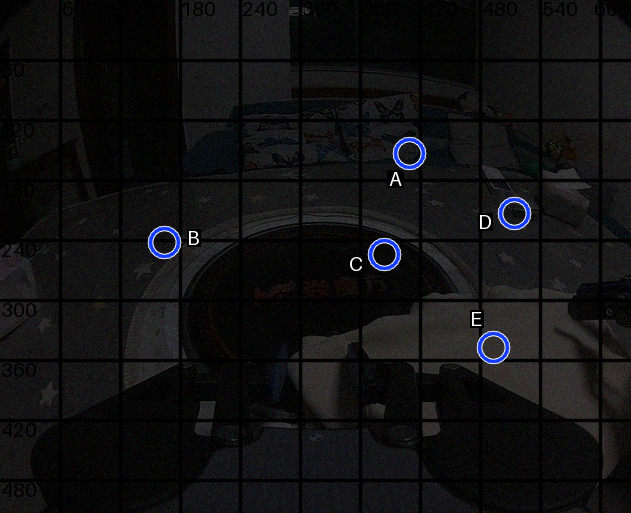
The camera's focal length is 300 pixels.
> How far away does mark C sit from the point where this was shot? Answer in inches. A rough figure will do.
That's 11 inches.
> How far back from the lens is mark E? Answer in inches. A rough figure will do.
Mark E sits about 6 inches away.
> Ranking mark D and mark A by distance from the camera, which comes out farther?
Mark A lies farther out.
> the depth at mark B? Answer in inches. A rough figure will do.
Depth: 12 inches.
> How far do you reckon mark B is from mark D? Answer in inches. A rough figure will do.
Straight line: 19 inches.
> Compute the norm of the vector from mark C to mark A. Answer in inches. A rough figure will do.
Around 70 inches.
